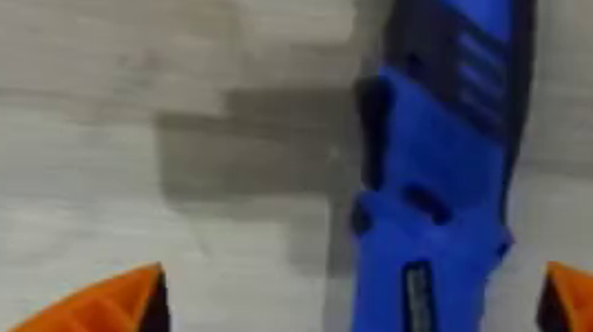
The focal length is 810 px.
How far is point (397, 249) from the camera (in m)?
0.267
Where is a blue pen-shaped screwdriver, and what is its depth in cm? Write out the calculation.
Location: (434, 178)
Edge pixels: (360, 185), (507, 203)
Span in pixels = √((507 − 360)² + (203 − 185)²) = 148 px
True span ≈ 4.9 cm
Depth = focal length × true span / span in pixels = 810 × 4.9 / 148 = 26.8 cm
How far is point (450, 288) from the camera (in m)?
0.273
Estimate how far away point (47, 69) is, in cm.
27.4
